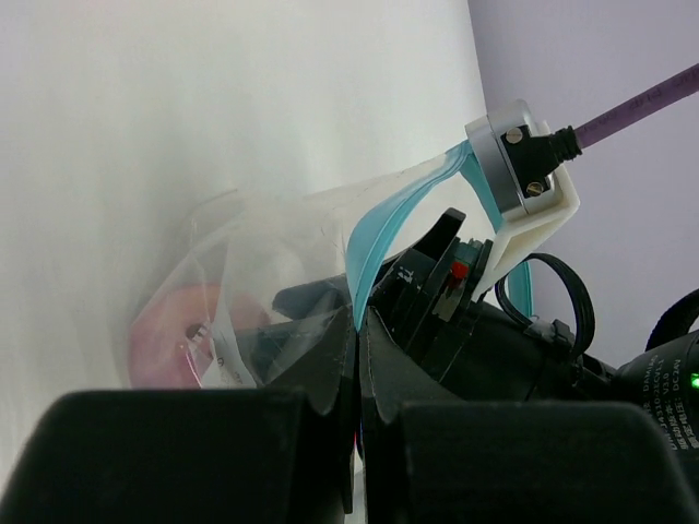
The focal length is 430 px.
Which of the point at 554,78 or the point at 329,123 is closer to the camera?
the point at 329,123

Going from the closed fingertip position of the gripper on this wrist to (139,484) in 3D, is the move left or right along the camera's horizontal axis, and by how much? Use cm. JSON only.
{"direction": "left", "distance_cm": 1.6}

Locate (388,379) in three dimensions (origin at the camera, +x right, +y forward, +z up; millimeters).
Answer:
(7, 84, -23)

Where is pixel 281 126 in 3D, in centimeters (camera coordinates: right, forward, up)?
(-6.1, 35.3, 11.3)

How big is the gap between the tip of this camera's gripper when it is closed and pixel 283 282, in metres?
0.195

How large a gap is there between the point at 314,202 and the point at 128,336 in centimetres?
18.0

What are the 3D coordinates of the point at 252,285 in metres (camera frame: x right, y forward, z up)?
(-0.075, 0.315, -0.017)

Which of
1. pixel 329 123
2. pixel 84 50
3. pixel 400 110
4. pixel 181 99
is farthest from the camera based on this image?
pixel 400 110

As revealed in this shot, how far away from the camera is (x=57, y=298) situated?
23.0 cm

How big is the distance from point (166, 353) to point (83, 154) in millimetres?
128

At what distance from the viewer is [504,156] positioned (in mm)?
148

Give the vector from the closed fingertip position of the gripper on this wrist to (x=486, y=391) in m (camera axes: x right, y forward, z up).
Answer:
(0.054, 0.029, -0.035)

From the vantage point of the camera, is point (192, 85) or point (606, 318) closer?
point (192, 85)

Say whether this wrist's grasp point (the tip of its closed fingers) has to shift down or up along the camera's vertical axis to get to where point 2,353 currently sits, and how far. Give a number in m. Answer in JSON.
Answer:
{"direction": "down", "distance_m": 0.026}

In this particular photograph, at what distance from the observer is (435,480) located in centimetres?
3.0

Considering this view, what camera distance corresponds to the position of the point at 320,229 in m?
0.365

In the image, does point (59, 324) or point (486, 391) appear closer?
point (486, 391)

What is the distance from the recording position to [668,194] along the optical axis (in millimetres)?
529

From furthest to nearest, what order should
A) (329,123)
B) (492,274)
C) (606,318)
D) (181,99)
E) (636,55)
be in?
(606,318) → (636,55) → (329,123) → (181,99) → (492,274)

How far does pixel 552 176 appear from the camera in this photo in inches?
5.78

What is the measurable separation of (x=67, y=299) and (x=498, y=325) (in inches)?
8.93

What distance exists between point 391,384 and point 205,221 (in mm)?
248

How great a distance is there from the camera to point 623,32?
1.763 ft

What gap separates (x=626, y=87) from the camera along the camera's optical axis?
0.543 meters

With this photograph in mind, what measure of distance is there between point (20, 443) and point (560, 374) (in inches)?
10.31

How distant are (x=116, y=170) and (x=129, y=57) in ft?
0.251

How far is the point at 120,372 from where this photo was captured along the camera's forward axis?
24.8 centimetres
